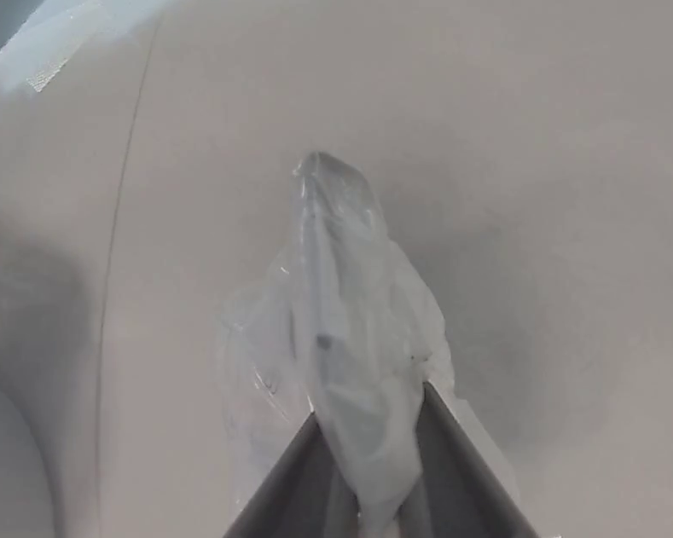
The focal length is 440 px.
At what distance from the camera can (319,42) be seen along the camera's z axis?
0.954ft

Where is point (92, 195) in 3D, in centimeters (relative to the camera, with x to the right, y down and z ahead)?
(-18.1, -4.7, 30.4)

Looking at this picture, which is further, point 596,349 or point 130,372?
point 130,372

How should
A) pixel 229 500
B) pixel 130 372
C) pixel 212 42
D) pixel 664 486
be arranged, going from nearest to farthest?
pixel 664 486 < pixel 229 500 < pixel 130 372 < pixel 212 42

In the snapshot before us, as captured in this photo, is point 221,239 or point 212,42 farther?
point 212,42

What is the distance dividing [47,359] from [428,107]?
29.1 centimetres

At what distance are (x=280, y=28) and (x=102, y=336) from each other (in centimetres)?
25.3

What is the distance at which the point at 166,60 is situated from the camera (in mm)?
336

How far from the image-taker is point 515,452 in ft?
0.582

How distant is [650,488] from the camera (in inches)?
6.06

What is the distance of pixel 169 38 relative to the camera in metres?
0.350

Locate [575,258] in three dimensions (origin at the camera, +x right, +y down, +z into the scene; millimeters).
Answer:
(113, -1, 193)

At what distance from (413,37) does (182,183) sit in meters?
0.185

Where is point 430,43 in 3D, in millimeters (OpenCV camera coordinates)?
(61, -148, 261)

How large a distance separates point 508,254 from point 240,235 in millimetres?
147

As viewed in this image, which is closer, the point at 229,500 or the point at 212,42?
the point at 229,500

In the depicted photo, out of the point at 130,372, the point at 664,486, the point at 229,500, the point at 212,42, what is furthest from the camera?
the point at 212,42

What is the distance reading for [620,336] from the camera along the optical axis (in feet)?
0.579

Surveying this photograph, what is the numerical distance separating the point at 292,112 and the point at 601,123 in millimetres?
190

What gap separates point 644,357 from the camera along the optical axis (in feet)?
0.558

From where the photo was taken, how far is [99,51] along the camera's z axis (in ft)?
1.245

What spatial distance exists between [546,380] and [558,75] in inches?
6.87

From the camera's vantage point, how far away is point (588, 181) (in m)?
0.201
